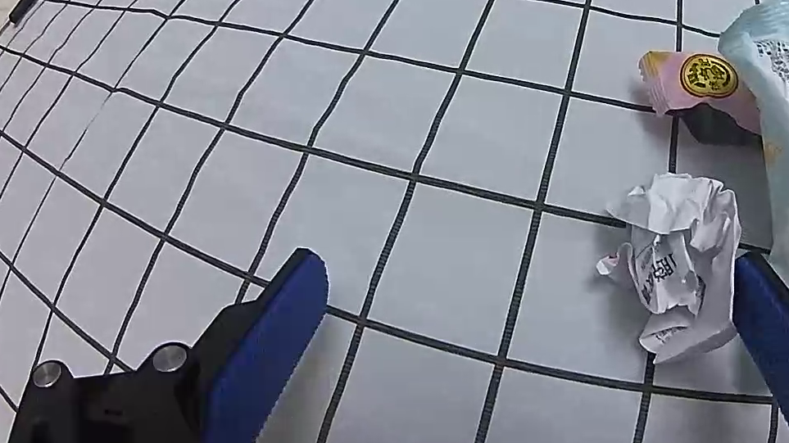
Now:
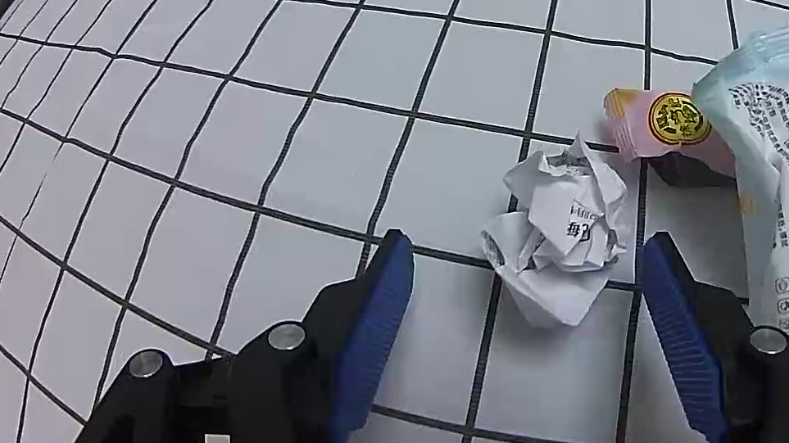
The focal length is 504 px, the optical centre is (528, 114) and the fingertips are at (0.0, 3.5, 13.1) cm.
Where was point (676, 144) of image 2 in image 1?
[705, 96]
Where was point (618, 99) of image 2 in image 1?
[652, 60]
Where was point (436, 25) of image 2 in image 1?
out of view
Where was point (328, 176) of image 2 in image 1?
[376, 121]
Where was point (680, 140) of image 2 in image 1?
[709, 93]
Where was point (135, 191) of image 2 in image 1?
[183, 134]
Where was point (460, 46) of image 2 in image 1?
[506, 14]
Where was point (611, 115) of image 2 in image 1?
[646, 75]
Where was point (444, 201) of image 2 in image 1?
[488, 147]
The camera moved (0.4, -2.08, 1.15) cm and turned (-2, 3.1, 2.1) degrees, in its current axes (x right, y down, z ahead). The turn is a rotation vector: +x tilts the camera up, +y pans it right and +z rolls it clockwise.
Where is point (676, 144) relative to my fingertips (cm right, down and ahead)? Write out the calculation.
In image 1: (705, 96)
Lens distortion: small
Without the rotation = (705, 96) rotated by (2, -3.1, -2.1) degrees = (674, 73)
Parallax in y = 73 - 144 = -71 px
Pixels from centre = 73 - 114 = -41 px
Depth = (focal length * move down - pixels from centre * move ahead) / parallax = (504 * (-2.08) - (-41) * 1.15) / (-71) = (-1048.32 - (-47.15)) / (-71) = -1001.17 / (-71) = 14.1 cm
Right of the camera ~ 4.3 cm
Down from the camera ~ 0.9 cm
From the fingertips = (right, down, depth) - fingertips = (4.3, 0.9, 14.1) - (0.0, 3.5, 13.1) = (4.3, -2.6, 1.0) cm
Between the fingers? no
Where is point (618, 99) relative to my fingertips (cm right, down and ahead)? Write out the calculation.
In image 1: (652, 60)
Lens distortion: small
Without the rotation = (652, 60) rotated by (2, -3.1, -2.1) degrees = (622, 39)
Parallax in y = 39 - 99 = -60 px
Pixels from centre = 39 - 114 = -75 px
Depth = (focal length * move down - pixels from centre * move ahead) / parallax = (504 * (-2.08) - (-75) * 1.15) / (-60) = (-1048.32 - (-86.25)) / (-60) = -962.07 / (-60) = 16.0 cm
Right of the camera = (x - centre x) * depth / focal length = (618 - 528) * 16.0 / 504 = 2.9 cm
Down from the camera = (y - centre y) * depth / focal length = (99 - 114) * 16.0 / 504 = -0.5 cm
From the fingertips = (right, down, depth) - fingertips = (2.9, -0.5, 16.0) - (0.0, 3.5, 13.1) = (2.9, -4.0, 2.9) cm
Between the fingers? no
